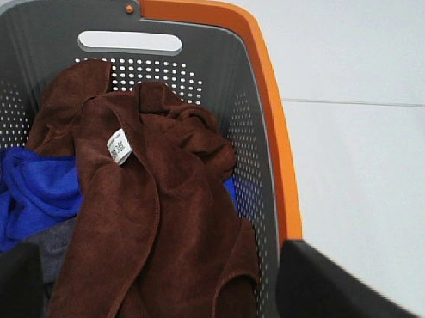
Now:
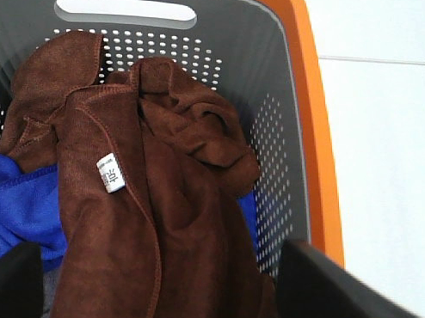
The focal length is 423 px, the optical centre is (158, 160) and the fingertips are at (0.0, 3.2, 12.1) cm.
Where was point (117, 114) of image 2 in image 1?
[124, 108]
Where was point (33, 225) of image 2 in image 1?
[55, 190]
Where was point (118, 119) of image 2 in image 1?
[125, 111]
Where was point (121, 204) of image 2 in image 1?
[127, 170]
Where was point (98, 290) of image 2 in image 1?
[109, 221]
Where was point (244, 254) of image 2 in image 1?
[226, 205]
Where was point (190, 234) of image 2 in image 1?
[182, 190]
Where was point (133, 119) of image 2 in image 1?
[136, 116]
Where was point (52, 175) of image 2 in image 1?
[70, 161]
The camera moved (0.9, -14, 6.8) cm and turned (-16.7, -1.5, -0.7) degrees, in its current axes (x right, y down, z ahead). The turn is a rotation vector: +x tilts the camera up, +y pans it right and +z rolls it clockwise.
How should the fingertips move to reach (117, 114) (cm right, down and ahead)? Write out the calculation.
In image 1: (124, 108)
Lens distortion: small
Without the rotation = (124, 108) rotated by (16.7, 1.5, 0.7) degrees = (134, -26)
Parallax in y = -26 - 114 = -140 px
Pixels from centre = -26 - 160 = -186 px
Depth = (focal length × move down - pixels from centre × move ahead) / parallax = (423 × (-14) - (-186) × 6.8) / (-140) = (-5922 - (-1264.8)) / (-140) = -4657.2 / (-140) = 33.3 cm
Right of the camera = (x - centre x) × depth / focal length = (117 - 158) × 33.3 / 423 = -3.2 cm
Down from the camera = (y - centre y) × depth / focal length = (114 - 160) × 33.3 / 423 = -3.6 cm
From the fingertips = (right, down, depth) - fingertips = (-3.2, -3.6, 33.3) - (0.0, 3.2, 12.1) = (-3.2, -6.8, 21.2) cm
Between the fingers? no
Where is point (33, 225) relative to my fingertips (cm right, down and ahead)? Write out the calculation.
In image 1: (55, 190)
Lens distortion: small
Without the rotation = (55, 190) rotated by (16.7, 1.5, 0.7) degrees = (65, 64)
Parallax in y = 64 - 225 = -161 px
Pixels from centre = 64 - 160 = -96 px
Depth = (focal length × move down - pixels from centre × move ahead) / parallax = (423 × (-14) - (-96) × 6.8) / (-161) = (-5922 - (-652.8)) / (-161) = -5269.2 / (-161) = 32.7 cm
Right of the camera = (x - centre x) × depth / focal length = (33 - 158) × 32.7 / 423 = -9.7 cm
Down from the camera = (y - centre y) × depth / focal length = (225 - 160) × 32.7 / 423 = 5.0 cm
From the fingertips = (right, down, depth) - fingertips = (-9.7, 5.0, 32.7) - (0.0, 3.2, 12.1) = (-9.7, 1.8, 20.6) cm
Between the fingers? no
